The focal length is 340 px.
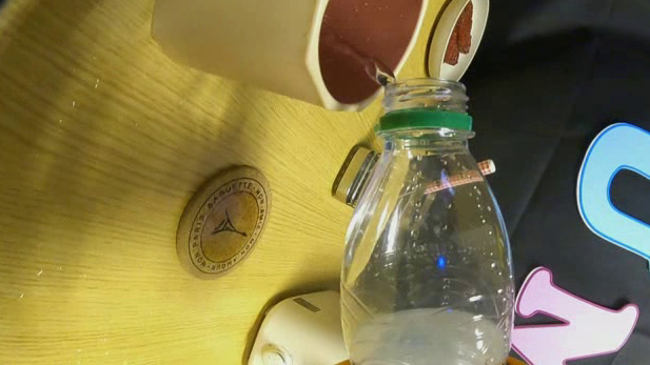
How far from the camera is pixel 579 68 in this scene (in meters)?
0.594

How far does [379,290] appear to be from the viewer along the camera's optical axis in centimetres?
9.6

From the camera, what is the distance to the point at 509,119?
24.66 inches

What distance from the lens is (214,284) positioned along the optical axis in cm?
26.6

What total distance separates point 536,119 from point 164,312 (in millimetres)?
721

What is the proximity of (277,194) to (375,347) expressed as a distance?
8.79 inches

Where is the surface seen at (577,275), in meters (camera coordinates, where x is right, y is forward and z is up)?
(0.475, 0.508, -0.201)

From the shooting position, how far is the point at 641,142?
0.506 meters

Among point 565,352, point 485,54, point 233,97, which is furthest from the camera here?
point 485,54

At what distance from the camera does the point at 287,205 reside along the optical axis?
12.79 inches

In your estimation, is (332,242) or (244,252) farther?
(332,242)

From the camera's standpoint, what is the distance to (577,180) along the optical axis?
546 mm

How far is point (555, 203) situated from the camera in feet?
1.819

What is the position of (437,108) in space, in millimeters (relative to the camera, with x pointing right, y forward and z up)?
(32, 97, 26)

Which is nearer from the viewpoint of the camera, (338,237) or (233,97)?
(233,97)

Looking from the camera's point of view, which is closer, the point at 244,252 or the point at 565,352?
the point at 244,252

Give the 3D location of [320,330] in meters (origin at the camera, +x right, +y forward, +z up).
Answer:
(-0.012, 0.311, -0.163)

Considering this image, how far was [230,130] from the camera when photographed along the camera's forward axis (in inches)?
9.13

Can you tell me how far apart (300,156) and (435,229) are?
0.234m

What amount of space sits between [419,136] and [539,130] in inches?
25.49

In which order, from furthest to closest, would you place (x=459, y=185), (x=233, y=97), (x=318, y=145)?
(x=318, y=145) > (x=233, y=97) > (x=459, y=185)

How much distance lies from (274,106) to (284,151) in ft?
0.160

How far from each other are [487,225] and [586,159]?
65.7cm
